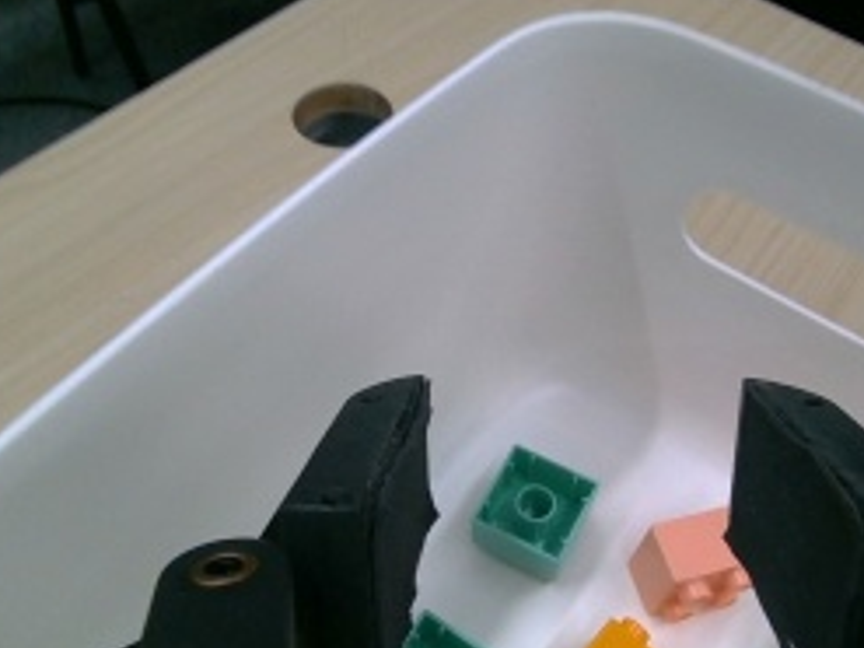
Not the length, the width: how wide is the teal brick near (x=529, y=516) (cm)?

Edge to edge, the teal brick near (x=529, y=516) spans 3 centimetres.

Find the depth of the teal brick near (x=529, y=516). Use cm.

From where the picture was taken, the teal brick near (x=529, y=516) is about 25 centimetres away.

